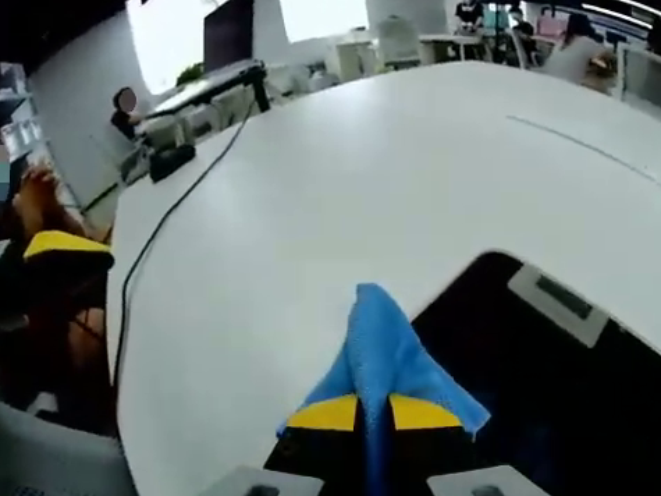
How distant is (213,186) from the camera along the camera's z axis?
1.175ft

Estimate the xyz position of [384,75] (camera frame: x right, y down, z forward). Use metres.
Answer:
(0.138, -0.480, 0.707)

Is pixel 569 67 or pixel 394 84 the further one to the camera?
pixel 569 67

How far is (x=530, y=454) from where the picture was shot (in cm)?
8.0

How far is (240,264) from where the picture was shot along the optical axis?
0.23 m

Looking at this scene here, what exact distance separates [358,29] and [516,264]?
15.087ft

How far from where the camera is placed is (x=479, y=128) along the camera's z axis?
33.2 centimetres

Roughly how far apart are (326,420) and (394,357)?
0.144 ft

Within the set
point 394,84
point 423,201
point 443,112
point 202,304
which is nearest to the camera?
point 202,304

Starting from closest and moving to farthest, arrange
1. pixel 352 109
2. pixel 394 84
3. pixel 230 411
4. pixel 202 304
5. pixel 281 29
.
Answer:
pixel 230 411 < pixel 202 304 < pixel 352 109 < pixel 394 84 < pixel 281 29

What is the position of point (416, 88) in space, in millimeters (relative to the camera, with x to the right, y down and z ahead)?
(174, -344, 543)

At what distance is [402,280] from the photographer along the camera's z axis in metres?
0.18

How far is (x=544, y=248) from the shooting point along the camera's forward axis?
0.546ft

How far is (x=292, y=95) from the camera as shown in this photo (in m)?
4.38

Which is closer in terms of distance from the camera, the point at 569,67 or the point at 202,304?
the point at 202,304

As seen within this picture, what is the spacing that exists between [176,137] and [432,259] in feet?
6.88

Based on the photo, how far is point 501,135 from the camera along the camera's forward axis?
0.31 metres

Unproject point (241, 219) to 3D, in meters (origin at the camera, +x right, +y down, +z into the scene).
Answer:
(-0.086, -0.028, 0.274)

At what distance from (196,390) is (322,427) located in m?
0.11

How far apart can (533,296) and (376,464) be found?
0.13 metres

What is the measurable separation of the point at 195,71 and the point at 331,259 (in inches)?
110.21

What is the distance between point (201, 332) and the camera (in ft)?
0.60

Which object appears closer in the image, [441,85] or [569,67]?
[441,85]
